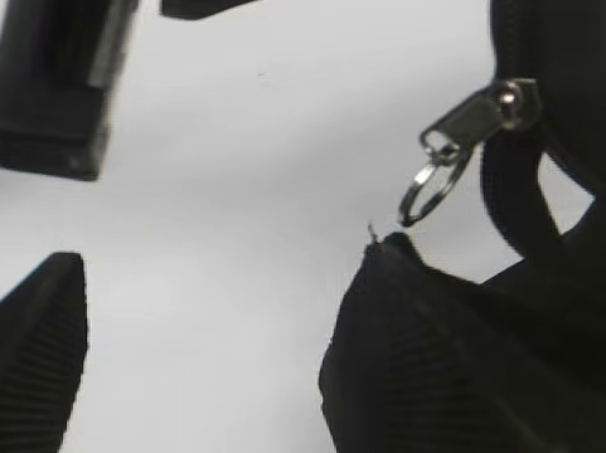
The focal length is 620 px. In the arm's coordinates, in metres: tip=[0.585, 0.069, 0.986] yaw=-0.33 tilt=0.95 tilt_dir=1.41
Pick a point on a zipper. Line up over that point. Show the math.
Zipper: pixel (466, 132)
Going straight down, the gripper lands at: (315, 431)
Offset right in the picture: about 0.054 m
Offset up in the picture: about 0.039 m
Picture right, in the arm's axes = (cos(yaw), sin(yaw)) = (cos(-0.33), sin(-0.33)) = (0.946, -0.324)
Picture up, in the arm's axes = (-sin(yaw), cos(yaw)) = (0.324, 0.946)
Move = offset right * picture right + offset up * picture up = 0.054 * (0.946, -0.324) + 0.039 * (0.324, 0.946) = (0.064, 0.019) m
New position = tip + move = (0.585, 0.069) + (0.064, 0.019) = (0.649, 0.088) m
Distance to move = sqrt(0.064^2 + 0.019^2) = 0.067 m
Already lined up (within 0.02 m)? 0.067 >= 0.02, so no
